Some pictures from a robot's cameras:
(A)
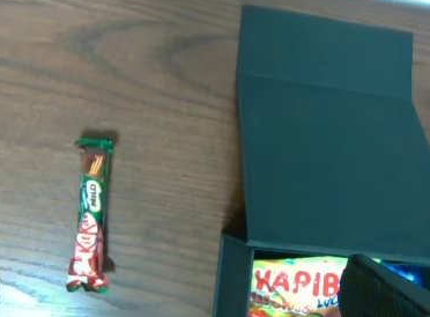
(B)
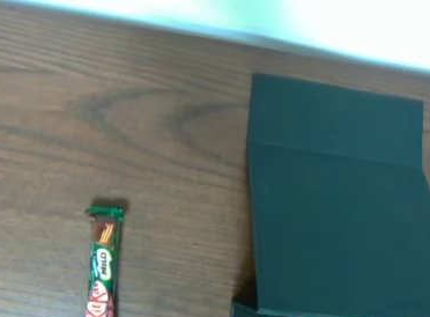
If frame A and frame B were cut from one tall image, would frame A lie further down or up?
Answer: down
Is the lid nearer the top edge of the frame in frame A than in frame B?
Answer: yes
